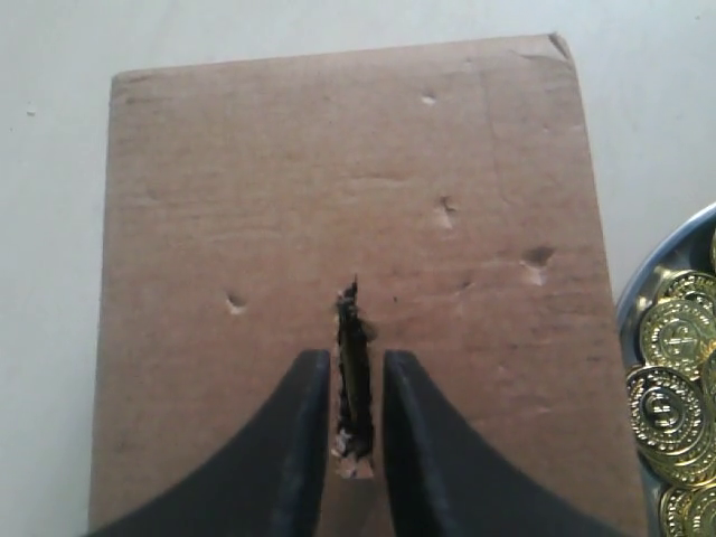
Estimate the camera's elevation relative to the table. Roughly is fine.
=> 250 mm
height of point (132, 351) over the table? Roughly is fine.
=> 107 mm
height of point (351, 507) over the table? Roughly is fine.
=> 106 mm
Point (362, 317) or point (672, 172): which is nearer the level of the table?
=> point (672, 172)
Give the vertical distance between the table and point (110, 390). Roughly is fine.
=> 107 mm
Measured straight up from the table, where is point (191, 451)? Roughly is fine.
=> 107 mm
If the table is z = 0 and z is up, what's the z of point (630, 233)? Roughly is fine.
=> 0 mm
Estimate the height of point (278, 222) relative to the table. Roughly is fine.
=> 107 mm
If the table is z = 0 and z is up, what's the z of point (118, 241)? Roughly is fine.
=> 107 mm
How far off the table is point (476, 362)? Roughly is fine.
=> 106 mm
